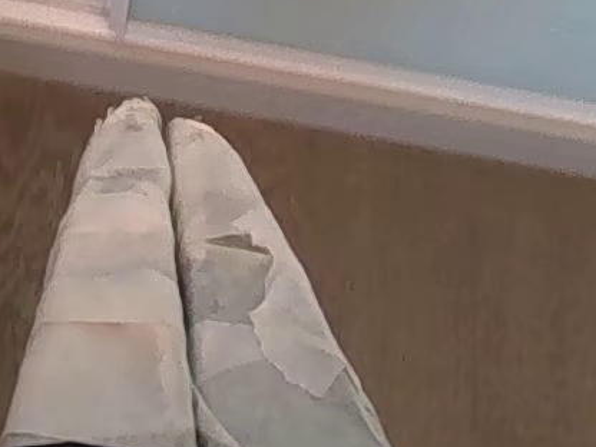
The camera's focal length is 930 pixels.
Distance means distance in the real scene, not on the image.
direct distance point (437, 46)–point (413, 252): 0.169 m.
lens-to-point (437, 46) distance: 0.670 m.
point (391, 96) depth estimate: 0.725 m.
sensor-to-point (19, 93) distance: 0.717 m.
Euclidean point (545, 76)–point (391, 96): 0.104 m.
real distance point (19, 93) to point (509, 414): 0.445 m.
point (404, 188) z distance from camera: 0.773 m.
